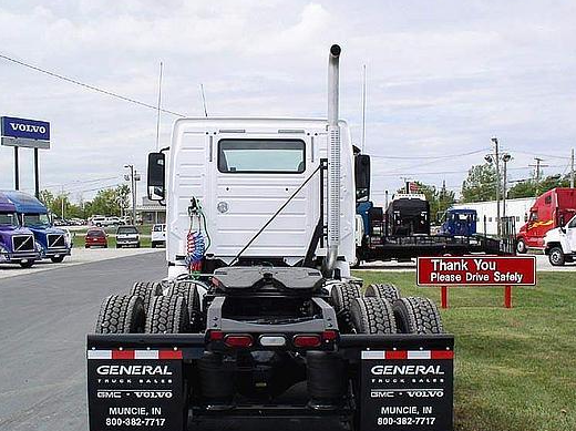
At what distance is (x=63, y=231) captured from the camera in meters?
38.6

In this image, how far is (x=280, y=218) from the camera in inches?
333

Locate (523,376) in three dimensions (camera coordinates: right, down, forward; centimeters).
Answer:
(249, 170, 860)

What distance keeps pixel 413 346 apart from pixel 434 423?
573mm

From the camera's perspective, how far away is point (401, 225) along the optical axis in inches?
1254

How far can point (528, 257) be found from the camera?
1448 cm

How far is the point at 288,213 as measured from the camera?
8.45 metres

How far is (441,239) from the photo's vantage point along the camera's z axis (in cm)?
2922

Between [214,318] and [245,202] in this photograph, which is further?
[245,202]

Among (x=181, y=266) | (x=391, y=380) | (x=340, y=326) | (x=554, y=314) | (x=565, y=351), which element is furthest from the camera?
(x=554, y=314)

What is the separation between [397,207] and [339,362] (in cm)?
2659

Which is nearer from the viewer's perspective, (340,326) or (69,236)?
(340,326)

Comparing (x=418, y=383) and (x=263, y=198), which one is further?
(x=263, y=198)

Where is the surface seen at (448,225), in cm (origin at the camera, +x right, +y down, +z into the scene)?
(777, 49, 3964)

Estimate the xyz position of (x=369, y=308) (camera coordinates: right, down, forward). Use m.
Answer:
(0.61, 0.70, 6.08)

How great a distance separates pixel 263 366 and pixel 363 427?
0.82 m

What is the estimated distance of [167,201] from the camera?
854cm

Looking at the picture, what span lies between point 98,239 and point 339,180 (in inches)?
2190

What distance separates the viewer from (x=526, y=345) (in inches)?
421

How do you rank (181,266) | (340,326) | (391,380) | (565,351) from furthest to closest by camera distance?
(565,351) → (181,266) → (340,326) → (391,380)

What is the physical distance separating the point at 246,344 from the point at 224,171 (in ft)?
11.1

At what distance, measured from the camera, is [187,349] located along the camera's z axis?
219 inches

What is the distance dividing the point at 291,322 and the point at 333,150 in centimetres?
222
